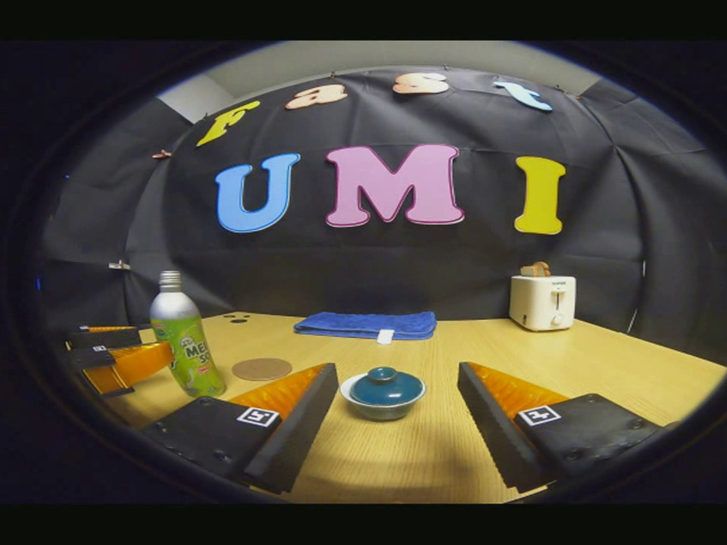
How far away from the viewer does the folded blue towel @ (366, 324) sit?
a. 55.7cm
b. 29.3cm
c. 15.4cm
a.
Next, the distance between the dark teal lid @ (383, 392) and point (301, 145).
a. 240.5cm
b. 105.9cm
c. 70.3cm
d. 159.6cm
c.
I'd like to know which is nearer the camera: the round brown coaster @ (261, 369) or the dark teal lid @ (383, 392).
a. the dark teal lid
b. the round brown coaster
a.
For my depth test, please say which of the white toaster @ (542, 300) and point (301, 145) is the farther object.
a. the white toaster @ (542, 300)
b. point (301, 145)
b.
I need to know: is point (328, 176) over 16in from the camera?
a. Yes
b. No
a.
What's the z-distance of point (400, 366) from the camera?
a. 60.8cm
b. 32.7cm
b.
